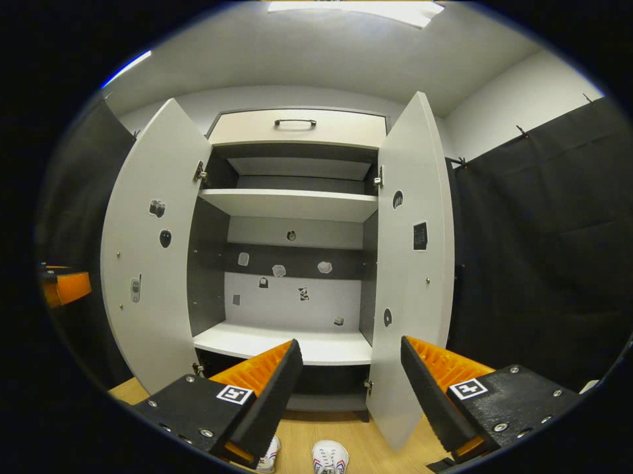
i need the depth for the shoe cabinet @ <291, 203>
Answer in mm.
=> Approximately 582 mm.
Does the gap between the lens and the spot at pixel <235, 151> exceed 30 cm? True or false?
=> True.
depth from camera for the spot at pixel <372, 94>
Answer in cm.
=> Approximately 157.2 cm.
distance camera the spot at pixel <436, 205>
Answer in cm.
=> Approximately 22.6 cm.
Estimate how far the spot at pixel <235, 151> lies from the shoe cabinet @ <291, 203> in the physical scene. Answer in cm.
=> Approximately 26.5 cm.
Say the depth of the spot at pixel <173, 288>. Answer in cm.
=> Approximately 37.4 cm.
